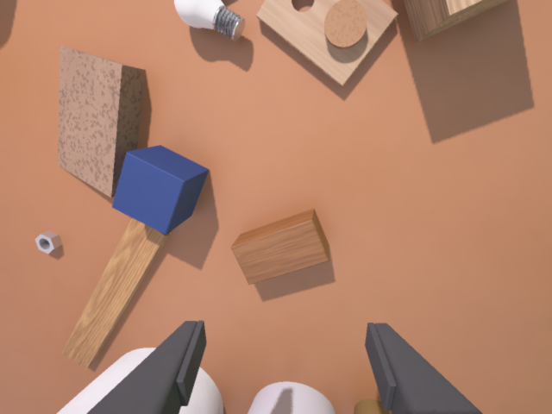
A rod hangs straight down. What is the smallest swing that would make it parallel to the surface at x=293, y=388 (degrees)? 9°.
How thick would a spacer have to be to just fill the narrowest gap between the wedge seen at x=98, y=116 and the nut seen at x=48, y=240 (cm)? 6 cm.
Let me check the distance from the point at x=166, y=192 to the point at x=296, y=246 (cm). 9 cm.
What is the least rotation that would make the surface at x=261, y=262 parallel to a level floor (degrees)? 0°.
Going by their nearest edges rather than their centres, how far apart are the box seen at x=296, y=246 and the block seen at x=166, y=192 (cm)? 4 cm.
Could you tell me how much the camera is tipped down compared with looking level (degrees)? 70°.
